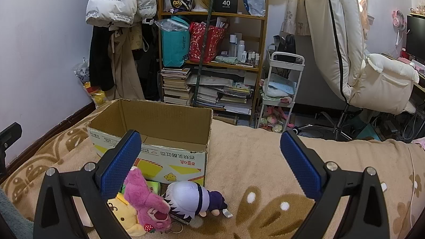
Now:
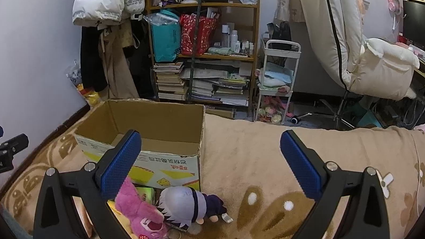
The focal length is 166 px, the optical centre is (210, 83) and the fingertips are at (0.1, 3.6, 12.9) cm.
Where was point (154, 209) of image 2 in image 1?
[161, 200]
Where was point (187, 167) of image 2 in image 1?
[195, 163]
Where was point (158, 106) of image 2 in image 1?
[168, 107]
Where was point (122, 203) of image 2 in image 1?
[131, 193]
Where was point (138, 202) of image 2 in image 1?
[146, 193]
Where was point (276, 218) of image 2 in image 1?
[272, 216]
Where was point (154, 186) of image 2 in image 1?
[161, 181]
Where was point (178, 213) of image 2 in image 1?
[184, 205]
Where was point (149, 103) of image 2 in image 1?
[160, 104]
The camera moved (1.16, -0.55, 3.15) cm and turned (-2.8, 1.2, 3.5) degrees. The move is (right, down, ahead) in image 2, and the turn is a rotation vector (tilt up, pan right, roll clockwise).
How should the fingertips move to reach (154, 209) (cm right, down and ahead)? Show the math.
Same point in image 1: (161, 200)
Lens distortion: too large to triangulate
Depth: about 17.0 cm
Right of the camera: about -7.8 cm
Down from the camera: about 17.4 cm
From the fingertips = (right, down, depth) - fingertips = (-7.8, 17.4, 17.0) - (0.1, 3.6, 12.9) = (-7.9, 13.8, 4.1) cm
Between the fingers? no
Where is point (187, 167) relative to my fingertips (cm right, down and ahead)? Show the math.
Same point in image 1: (195, 163)
Lens distortion: too large to triangulate
Depth: about 22.4 cm
Right of the camera: about -3.5 cm
Down from the camera: about 12.6 cm
From the fingertips = (right, down, depth) - fingertips = (-3.5, 12.6, 22.4) - (0.1, 3.6, 12.9) = (-3.6, 9.0, 9.5) cm
Between the fingers? no
